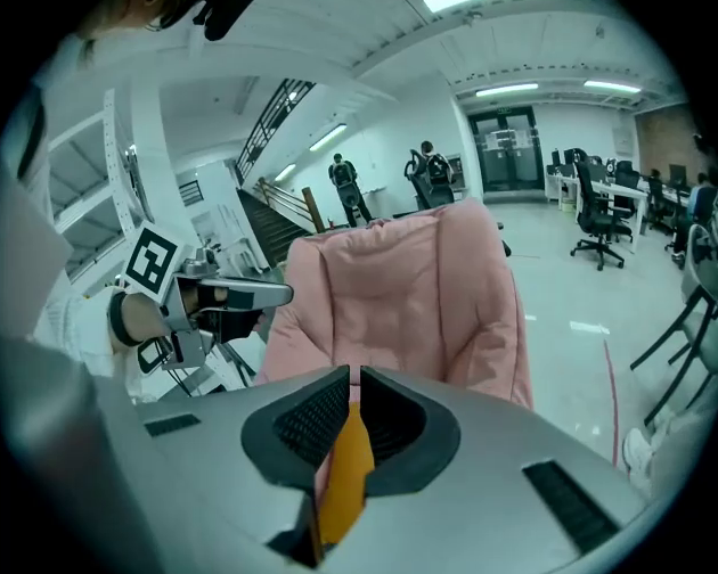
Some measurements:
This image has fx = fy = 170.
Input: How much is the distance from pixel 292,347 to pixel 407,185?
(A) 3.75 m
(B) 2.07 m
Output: A
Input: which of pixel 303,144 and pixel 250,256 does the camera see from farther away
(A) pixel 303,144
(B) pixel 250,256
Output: A
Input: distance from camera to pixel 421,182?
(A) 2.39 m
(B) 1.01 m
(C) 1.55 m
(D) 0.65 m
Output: B
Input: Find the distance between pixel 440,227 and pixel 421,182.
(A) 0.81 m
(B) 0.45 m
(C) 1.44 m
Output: A
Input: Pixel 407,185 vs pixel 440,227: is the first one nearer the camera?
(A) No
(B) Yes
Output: A
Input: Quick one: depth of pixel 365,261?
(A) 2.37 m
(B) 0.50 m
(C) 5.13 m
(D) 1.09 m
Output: B
